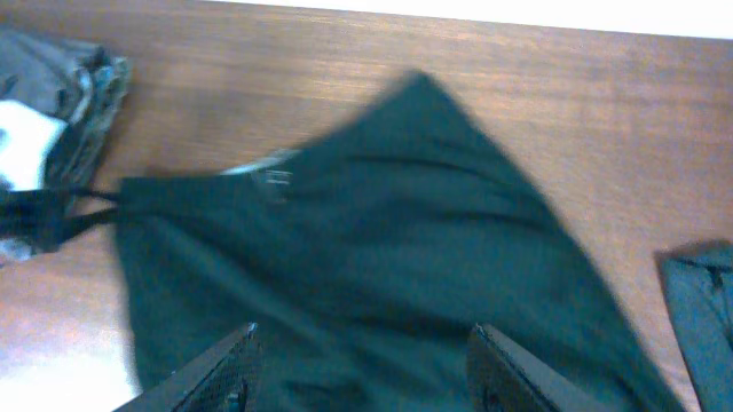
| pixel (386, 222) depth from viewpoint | 43.3 centimetres. |
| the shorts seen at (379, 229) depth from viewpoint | 43.2 centimetres. |
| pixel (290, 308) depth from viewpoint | 41.0 centimetres. |
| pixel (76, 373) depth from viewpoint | 42.4 centimetres. |
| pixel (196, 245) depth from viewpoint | 43.8 centimetres. |
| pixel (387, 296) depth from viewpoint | 40.8 centimetres. |
